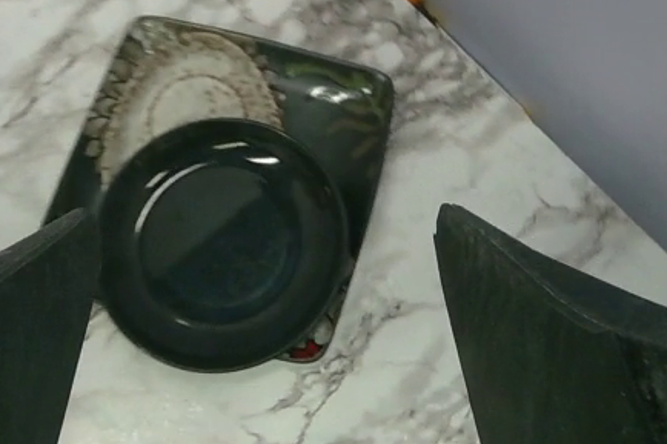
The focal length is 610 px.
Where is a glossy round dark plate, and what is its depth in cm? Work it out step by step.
Position in the image: (222, 220)
Endpoints: (221, 120), (227, 369)
Apparent size = sqrt((227 - 221)^2 + (369 - 120)^2) = 249 px
Physical size: about 14.6 cm
Depth = focal length * physical size / apparent size = 610 * 14.6 / 249 = 35.8 cm
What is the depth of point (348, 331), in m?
0.370
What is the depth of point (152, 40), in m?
0.410
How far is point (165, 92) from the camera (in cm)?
40.2
